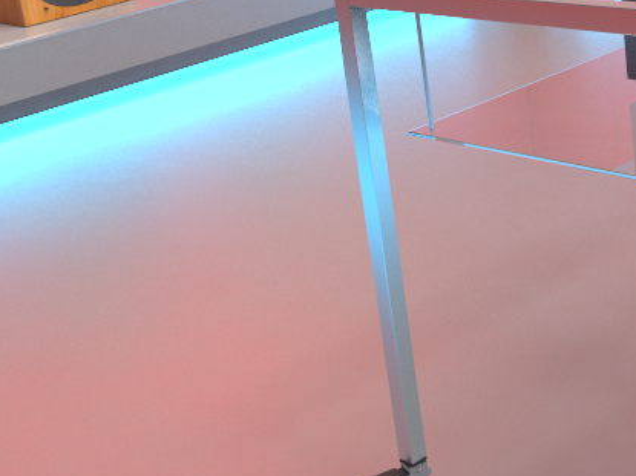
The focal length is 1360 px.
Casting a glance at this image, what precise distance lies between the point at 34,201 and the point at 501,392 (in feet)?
5.00

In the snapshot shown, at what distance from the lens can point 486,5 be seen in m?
1.32

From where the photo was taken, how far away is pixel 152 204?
9.92 ft

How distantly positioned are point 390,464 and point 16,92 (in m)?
2.15

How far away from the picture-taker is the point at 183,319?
2409 mm

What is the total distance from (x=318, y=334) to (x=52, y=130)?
5.56 feet

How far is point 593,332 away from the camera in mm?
2110

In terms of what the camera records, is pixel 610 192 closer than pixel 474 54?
Yes

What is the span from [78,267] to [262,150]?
70 centimetres

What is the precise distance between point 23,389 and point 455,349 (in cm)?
69

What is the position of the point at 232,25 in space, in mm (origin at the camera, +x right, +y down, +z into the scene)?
(-257, -638, 4067)

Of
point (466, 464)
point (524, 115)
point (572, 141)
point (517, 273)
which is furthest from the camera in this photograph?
point (517, 273)

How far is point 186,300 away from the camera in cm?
248

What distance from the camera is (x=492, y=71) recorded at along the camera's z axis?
3.67 m

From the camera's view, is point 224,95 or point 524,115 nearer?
point 524,115

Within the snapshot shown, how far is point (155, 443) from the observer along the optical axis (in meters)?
2.01

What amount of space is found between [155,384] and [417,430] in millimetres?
623

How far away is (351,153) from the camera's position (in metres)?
3.15

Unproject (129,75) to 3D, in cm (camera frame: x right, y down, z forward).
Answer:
(-56, -49, 412)

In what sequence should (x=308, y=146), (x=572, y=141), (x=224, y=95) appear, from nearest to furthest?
(x=572, y=141)
(x=308, y=146)
(x=224, y=95)

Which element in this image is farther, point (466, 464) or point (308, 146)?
point (308, 146)

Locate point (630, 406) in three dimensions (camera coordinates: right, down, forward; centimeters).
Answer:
(43, 23, 188)

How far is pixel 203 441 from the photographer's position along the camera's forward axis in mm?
1991
